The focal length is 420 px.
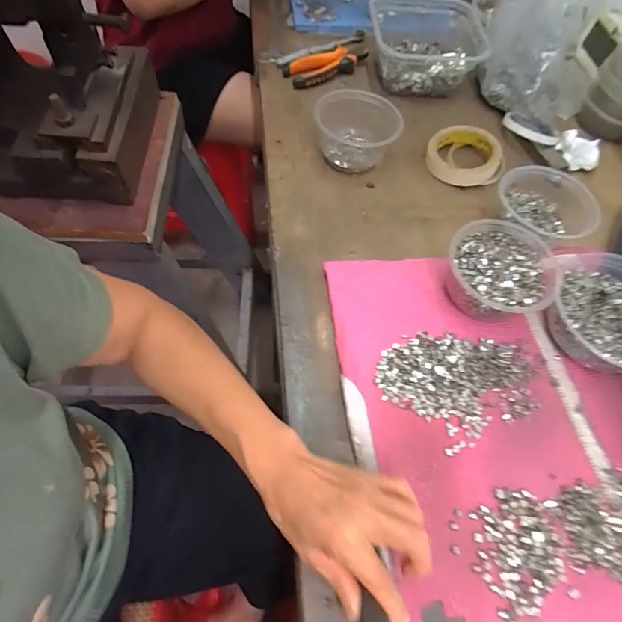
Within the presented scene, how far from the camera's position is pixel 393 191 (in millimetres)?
568

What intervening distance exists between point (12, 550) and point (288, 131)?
1.838 ft

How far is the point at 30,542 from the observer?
0.27 m

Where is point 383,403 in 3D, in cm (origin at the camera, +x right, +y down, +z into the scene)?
(7.1, 9.1, 41.6)

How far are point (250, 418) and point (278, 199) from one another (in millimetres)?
301

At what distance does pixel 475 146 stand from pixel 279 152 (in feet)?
0.92

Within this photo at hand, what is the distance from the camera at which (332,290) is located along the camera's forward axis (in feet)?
1.55

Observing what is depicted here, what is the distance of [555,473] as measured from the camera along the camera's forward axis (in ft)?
1.29

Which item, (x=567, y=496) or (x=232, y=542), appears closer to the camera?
(x=567, y=496)

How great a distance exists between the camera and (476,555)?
355 millimetres

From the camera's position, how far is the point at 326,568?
316 mm

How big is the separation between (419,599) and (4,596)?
0.29 m

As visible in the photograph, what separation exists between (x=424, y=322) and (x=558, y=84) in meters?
0.52

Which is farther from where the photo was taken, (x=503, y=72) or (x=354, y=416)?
(x=503, y=72)

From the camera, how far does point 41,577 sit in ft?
0.93

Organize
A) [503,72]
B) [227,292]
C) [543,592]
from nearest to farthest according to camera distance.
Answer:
1. [543,592]
2. [503,72]
3. [227,292]

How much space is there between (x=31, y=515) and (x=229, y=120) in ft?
2.76

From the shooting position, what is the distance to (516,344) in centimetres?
45.5

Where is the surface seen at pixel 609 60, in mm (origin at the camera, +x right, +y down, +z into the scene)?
(434, -363, 611)

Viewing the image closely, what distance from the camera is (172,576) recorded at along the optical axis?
0.53 m

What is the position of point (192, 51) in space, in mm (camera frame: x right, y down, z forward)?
(-230, -505, 817)

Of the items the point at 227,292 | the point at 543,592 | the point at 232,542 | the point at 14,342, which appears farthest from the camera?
the point at 227,292

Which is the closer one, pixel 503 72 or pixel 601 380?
pixel 601 380
